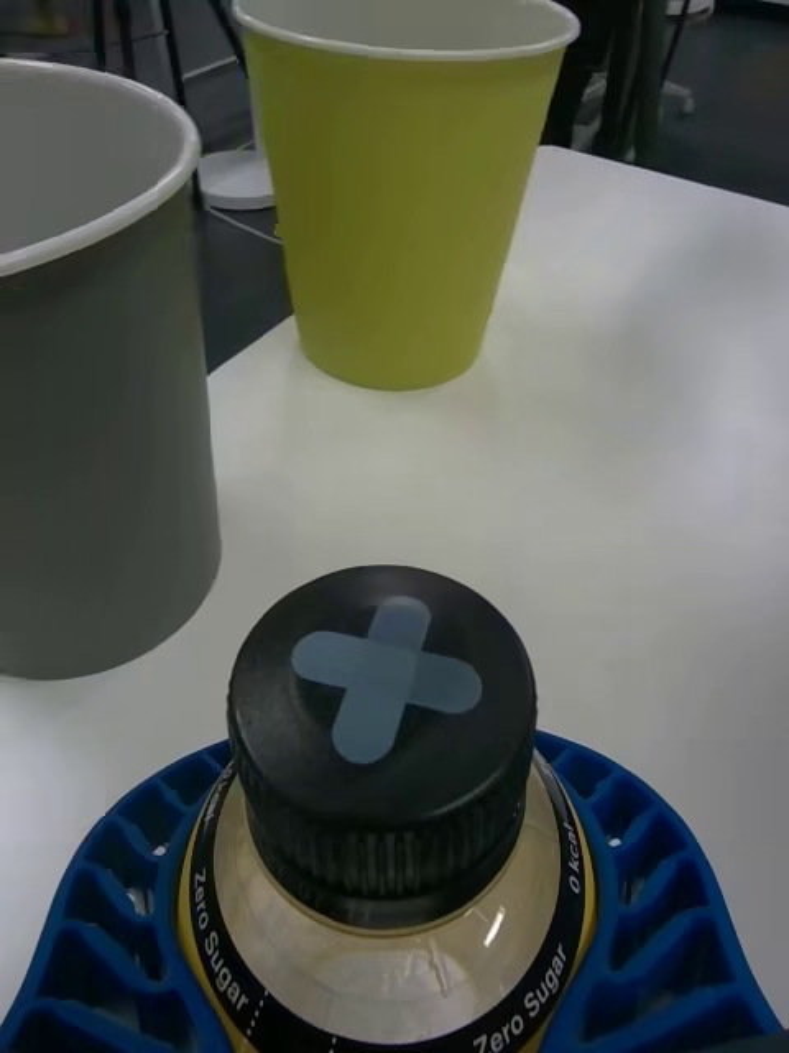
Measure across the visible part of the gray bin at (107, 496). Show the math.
True size ≈ 27.6 cm
Edge pixels: (110, 76), (110, 667)
Apparent size = 667 - 76 = 591 px
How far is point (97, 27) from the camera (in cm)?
244.6
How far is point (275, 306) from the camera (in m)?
1.996
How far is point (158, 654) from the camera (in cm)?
35.1
